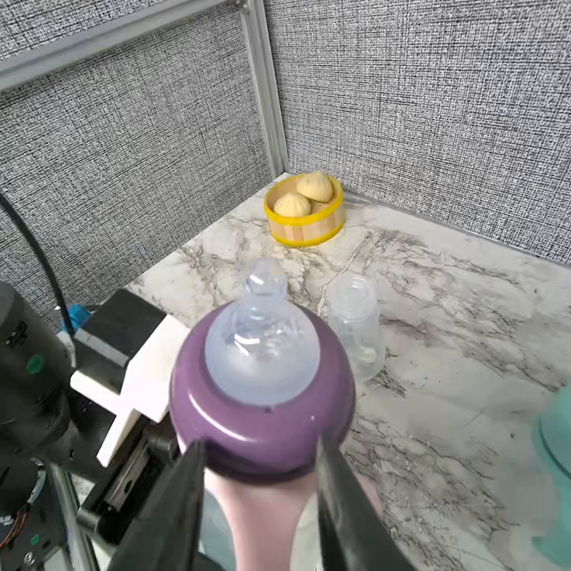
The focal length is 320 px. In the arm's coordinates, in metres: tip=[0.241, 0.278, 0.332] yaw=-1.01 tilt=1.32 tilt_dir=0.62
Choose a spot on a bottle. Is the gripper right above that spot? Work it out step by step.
Bottle: at (353, 304)
Going straight down, the gripper lands at: (262, 459)
Gap right in the image ≈ 0.065 m
Gap up in the image ≈ 0.214 m
Image right, in the arm's axes = (cos(yaw), sin(yaw)) = (cos(-1.01), sin(-1.01)) = (0.532, -0.847)
Image up, in the arm's axes = (-sin(yaw), cos(yaw)) = (0.847, 0.532)
Move = gap right × image right + gap up × image up = 0.065 × (0.532, -0.847) + 0.214 × (0.847, 0.532) = (0.216, 0.059) m
Target = tip + move = (0.241, 0.278) + (0.216, 0.059) = (0.457, 0.337) m
Distance to move = √(0.216² + 0.059²) = 0.224 m
Lined up (within 0.02 m)? 0.224 ≥ 0.02, so no
